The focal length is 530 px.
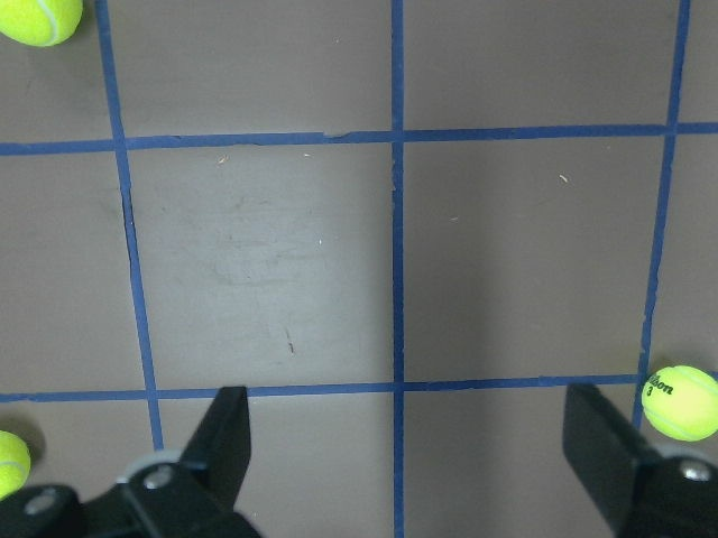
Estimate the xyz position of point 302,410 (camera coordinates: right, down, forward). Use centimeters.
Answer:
(-6.5, 14.2, 51.7)

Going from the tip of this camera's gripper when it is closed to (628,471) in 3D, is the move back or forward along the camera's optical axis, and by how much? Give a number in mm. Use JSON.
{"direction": "back", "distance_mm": 51}

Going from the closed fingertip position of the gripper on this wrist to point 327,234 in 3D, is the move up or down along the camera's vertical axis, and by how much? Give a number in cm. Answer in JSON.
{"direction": "up", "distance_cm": 6.8}

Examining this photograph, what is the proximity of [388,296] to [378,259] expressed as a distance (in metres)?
0.04

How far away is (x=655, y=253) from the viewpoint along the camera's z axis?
0.48 meters

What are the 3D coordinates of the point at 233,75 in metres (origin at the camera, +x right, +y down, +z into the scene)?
(-0.112, -0.160, 0.438)

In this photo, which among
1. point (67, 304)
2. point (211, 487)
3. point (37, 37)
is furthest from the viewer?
point (67, 304)

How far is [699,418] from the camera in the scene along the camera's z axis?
45.6cm

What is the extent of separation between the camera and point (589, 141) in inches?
18.05

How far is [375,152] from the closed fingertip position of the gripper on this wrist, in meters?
0.33

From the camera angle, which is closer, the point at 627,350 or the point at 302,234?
the point at 302,234

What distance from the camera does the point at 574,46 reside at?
0.44 m

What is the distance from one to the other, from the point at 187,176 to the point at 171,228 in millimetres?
49

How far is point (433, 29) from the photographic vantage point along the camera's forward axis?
43.3 centimetres

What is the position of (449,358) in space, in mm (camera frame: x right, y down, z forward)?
(78, 88, 507)

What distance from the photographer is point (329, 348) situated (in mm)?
501

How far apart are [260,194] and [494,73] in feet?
0.74

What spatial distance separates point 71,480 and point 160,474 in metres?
0.54

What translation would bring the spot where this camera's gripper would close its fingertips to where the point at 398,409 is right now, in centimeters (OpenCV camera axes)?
(1.9, 10.3, 36.0)

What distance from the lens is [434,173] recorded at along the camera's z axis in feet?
1.52

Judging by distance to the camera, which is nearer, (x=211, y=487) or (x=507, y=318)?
(x=211, y=487)

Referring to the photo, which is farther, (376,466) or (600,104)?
(376,466)

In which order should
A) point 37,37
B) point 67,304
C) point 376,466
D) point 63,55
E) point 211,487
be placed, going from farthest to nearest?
point 376,466 > point 67,304 > point 63,55 > point 37,37 > point 211,487

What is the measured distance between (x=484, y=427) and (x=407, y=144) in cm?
28.9

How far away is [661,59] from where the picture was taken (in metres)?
0.44

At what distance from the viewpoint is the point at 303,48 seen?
0.43m

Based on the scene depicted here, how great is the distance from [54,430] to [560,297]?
50.9 centimetres
